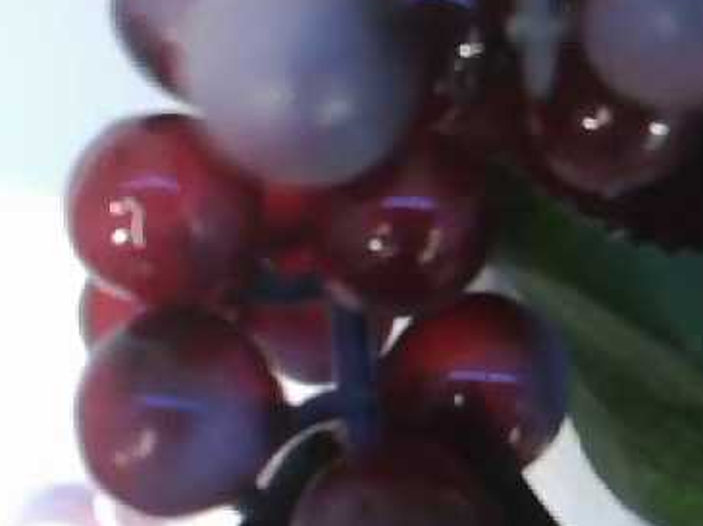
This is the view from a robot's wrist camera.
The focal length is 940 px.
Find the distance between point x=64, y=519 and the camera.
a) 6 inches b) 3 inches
a)
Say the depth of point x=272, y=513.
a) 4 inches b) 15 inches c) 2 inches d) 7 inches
a)
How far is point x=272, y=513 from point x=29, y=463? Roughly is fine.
3 inches
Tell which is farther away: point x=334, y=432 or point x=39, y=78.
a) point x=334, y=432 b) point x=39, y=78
b)
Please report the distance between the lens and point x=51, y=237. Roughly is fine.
6 inches
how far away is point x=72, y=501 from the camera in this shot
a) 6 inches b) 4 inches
a)
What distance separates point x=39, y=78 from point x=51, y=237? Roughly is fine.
1 inch
